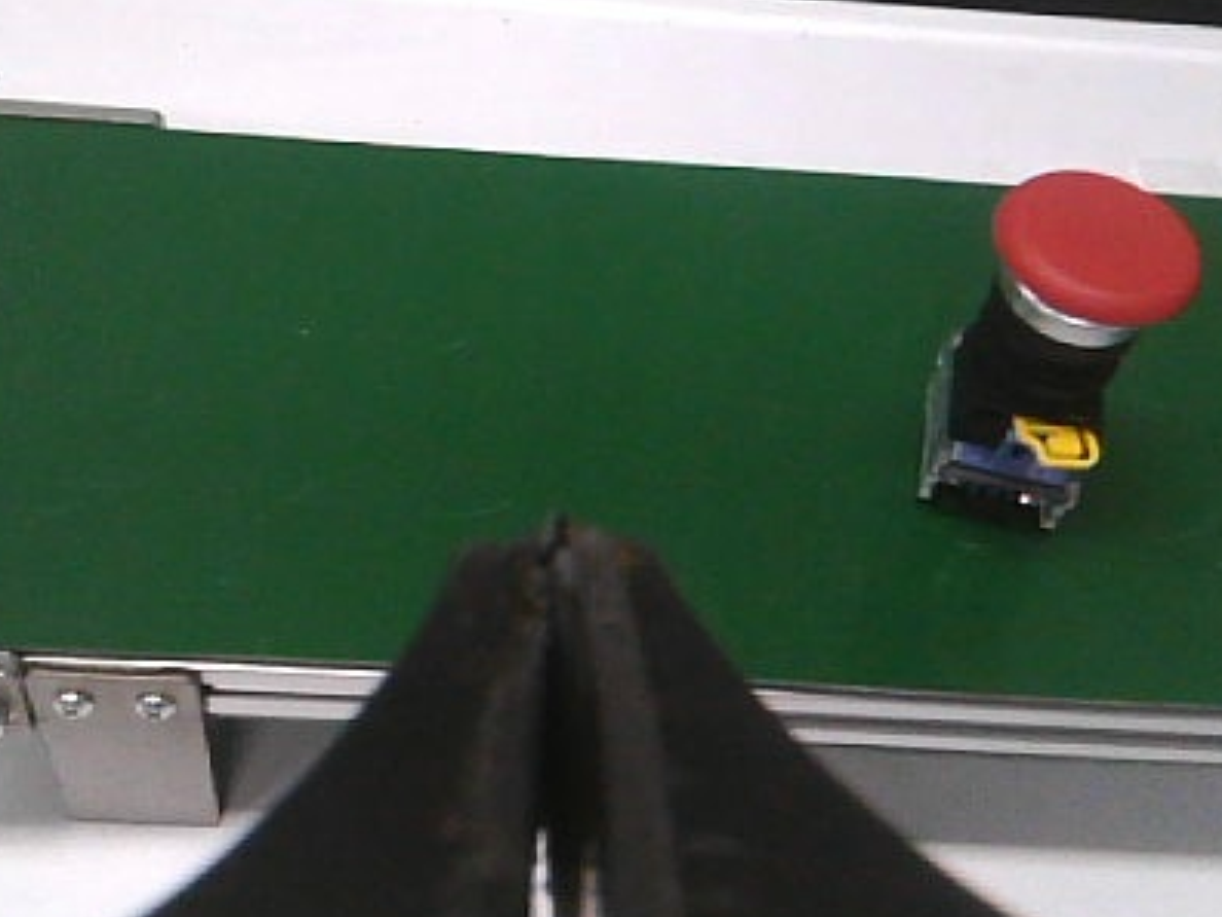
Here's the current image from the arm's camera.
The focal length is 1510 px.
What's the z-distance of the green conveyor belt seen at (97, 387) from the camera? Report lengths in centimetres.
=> 33.3 centimetres
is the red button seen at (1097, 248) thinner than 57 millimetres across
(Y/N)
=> Y
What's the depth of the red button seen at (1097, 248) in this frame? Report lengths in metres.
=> 0.293 metres
